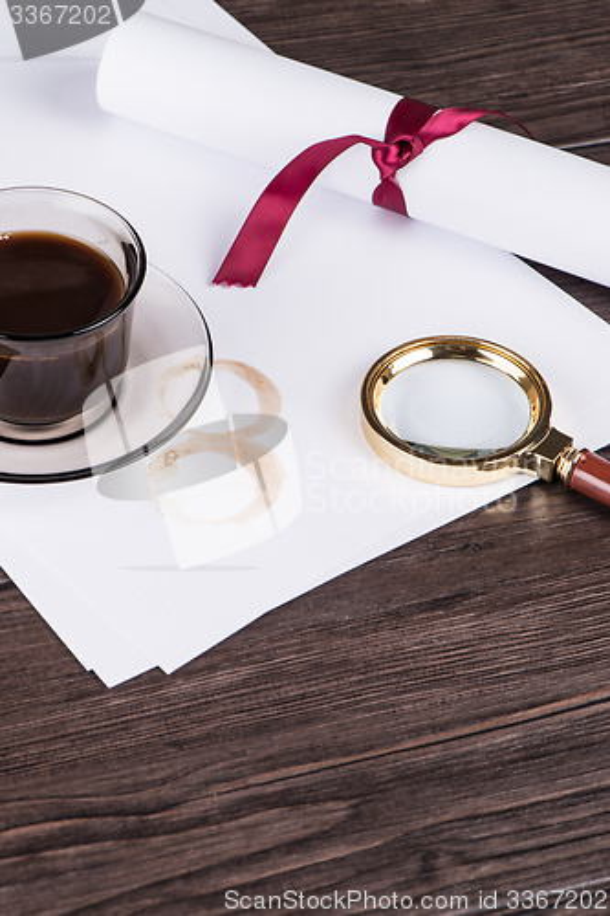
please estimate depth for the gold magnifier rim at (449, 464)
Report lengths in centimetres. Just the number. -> 73.6
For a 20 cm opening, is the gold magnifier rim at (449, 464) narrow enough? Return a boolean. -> True
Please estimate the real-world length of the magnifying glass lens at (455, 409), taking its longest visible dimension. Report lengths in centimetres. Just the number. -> 5.9
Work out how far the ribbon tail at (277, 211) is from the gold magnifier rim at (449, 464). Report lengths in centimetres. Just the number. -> 16.9
